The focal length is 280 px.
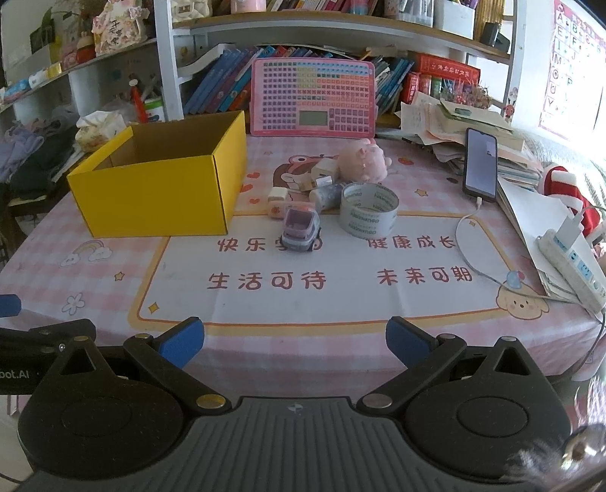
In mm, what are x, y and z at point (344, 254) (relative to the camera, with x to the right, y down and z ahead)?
(66, 3, 356)

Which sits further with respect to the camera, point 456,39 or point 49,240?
point 456,39

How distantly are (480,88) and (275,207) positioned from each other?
75.3 centimetres

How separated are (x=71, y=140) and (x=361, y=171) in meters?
0.774

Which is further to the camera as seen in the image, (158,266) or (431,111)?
(431,111)

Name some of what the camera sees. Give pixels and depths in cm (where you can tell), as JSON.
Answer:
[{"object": "power strip", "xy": [572, 261]}, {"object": "phone", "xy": [481, 165], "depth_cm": 45.6}, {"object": "toy car", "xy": [301, 229], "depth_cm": 34.3}, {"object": "tape roll", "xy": [369, 210]}, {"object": "pink keyboard toy", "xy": [313, 98], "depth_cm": 64.0}, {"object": "open yellow cardboard box", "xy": [159, 189], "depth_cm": 33.0}]

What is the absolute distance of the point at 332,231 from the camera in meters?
0.391

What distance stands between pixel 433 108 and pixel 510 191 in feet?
0.970

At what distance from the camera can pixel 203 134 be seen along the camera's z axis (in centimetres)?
48.2

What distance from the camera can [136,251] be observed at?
0.361 m

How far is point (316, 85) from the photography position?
24.73 inches

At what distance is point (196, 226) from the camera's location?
14.61 inches

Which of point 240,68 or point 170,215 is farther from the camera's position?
point 240,68

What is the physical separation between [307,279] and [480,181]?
15.97 inches

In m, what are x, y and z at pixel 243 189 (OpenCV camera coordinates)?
(-0.085, -0.107, 0.476)

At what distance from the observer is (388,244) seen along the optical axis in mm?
371

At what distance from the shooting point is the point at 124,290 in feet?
1.009

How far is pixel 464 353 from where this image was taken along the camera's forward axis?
0.247 feet
